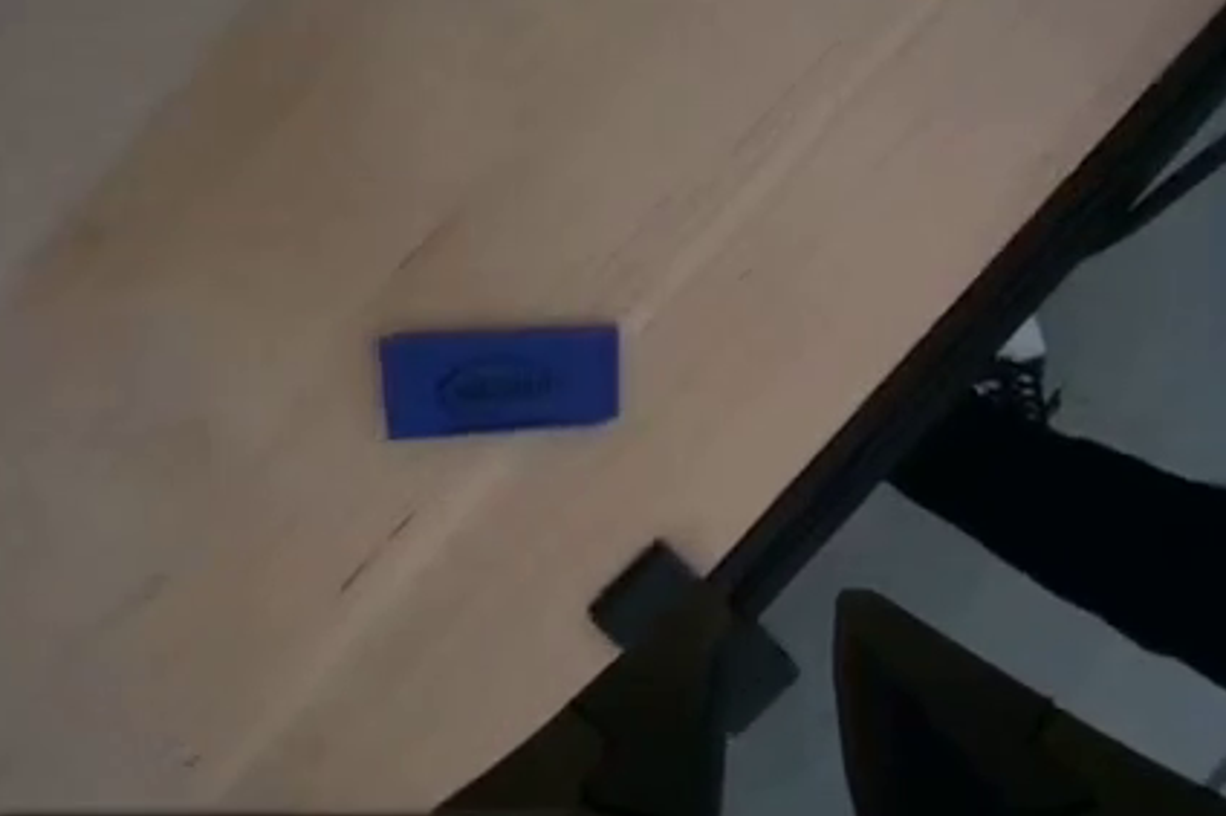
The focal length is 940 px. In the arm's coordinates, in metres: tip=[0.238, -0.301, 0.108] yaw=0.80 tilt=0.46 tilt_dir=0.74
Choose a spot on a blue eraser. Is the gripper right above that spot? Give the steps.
Blue eraser: pixel (521, 377)
Going straight down, the gripper lands at: (535, 399)
Gap right in the image ≈ -0.002 m
Gap up in the image ≈ 0.005 m
Image right, in the arm's axes = (cos(yaw), sin(yaw)) = (cos(0.80), sin(0.80)) = (0.697, 0.717)
Image up, in the arm's axes = (-sin(yaw), cos(yaw)) = (-0.717, 0.697)
Move = gap right * image right + gap up * image up = -0.002 * (0.697, 0.717) + 0.005 * (-0.717, 0.697) = (-0.005, 0.002) m
New position = tip + move = (0.238, -0.301) + (-0.005, 0.002) = (0.233, -0.299) m
Distance to move = sqrt((-0.005)^2 + 0.002^2) = 0.005 m
Lined up (within 0.02 m)? 0.005 < 0.02, so yes
